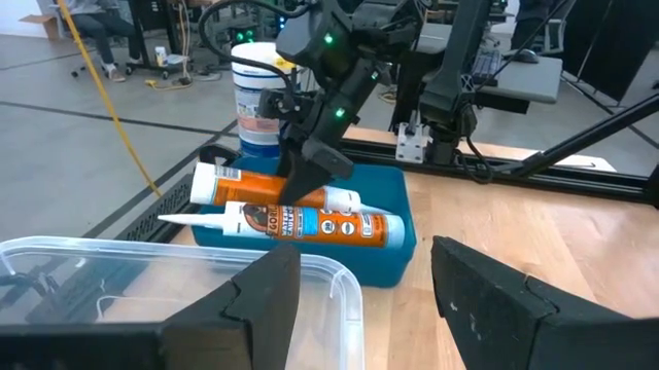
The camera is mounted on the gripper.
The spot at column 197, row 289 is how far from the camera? 9.2 inches
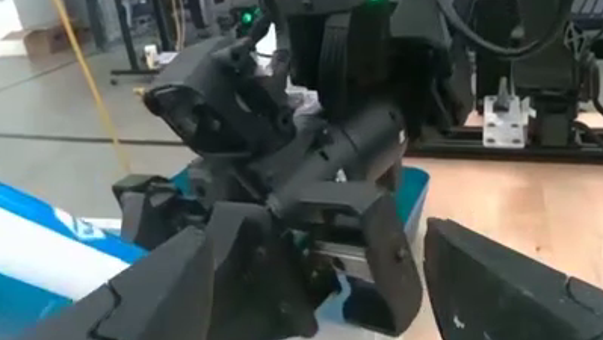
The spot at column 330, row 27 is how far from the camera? 9.4 inches
